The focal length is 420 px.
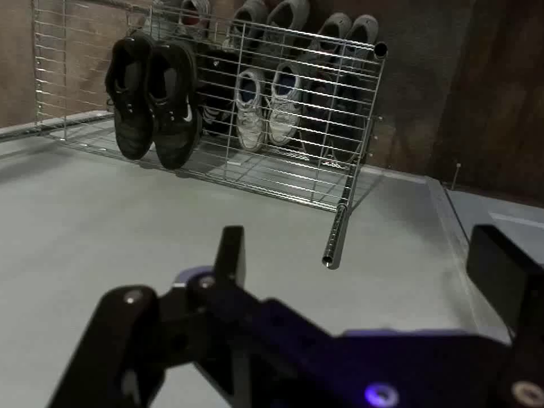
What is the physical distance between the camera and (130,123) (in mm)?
1053

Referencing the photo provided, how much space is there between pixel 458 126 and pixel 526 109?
228mm

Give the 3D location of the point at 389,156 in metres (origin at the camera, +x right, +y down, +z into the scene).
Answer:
(0.456, -0.184, 1.608)

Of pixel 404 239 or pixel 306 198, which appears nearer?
pixel 404 239

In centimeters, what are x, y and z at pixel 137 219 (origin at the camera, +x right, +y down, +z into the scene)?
(-29.4, 3.3, 91.7)

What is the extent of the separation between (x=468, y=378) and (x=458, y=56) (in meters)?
1.59

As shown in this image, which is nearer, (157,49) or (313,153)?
(157,49)

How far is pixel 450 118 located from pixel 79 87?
140.4 cm

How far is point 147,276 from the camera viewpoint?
2.353 feet

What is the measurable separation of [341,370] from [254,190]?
1.11 metres

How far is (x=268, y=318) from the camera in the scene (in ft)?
0.30

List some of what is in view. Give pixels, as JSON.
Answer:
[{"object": "wire rack", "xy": [279, 195]}]

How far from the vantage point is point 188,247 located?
830 mm

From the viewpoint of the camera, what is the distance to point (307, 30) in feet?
4.97

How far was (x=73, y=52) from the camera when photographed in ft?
5.14

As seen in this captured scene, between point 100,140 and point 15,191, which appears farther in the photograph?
point 100,140

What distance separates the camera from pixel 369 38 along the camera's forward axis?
1.37m

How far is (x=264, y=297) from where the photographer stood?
27.82 inches
